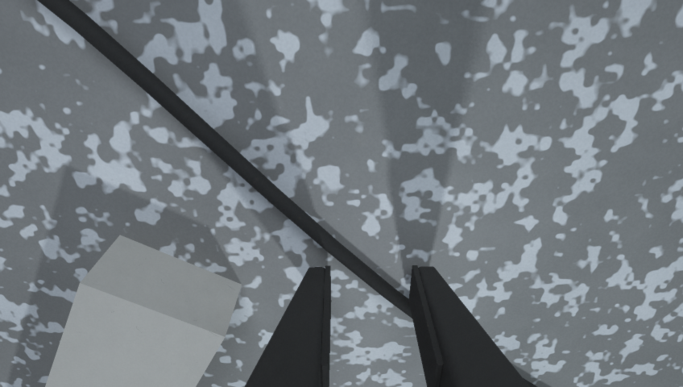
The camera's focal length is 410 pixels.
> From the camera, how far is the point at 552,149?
4.6 inches.
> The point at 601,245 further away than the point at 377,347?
No.
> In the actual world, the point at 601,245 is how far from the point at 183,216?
5.2 inches.
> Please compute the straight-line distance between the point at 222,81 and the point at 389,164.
2.0 inches.
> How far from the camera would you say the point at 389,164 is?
4.7 inches.
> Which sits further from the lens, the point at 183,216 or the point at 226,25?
The point at 183,216.
